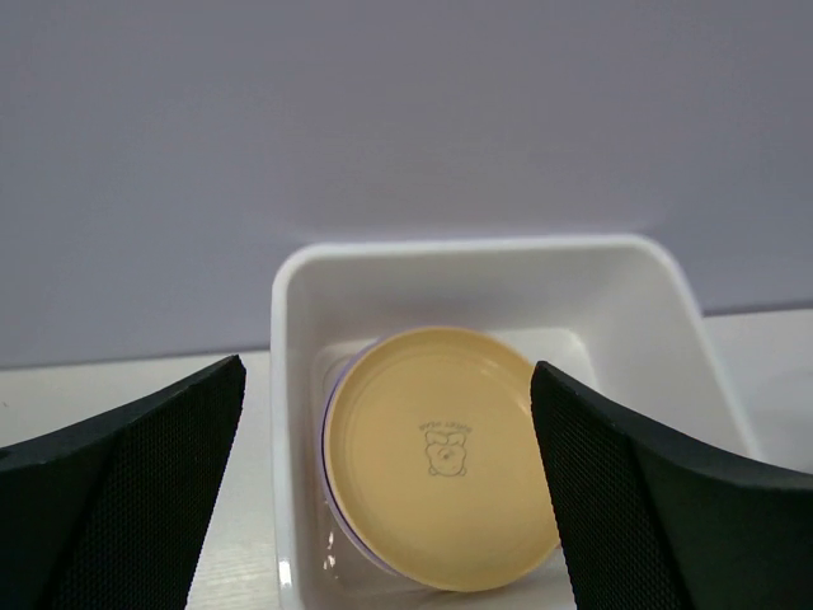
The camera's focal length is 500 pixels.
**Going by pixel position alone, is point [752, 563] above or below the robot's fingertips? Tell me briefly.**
Point [752, 563] appears below the robot's fingertips in the photo.

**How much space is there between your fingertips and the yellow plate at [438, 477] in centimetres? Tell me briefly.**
Distance from the fingertips to the yellow plate at [438, 477]: 26.5cm.

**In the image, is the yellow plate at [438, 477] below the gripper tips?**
Yes.

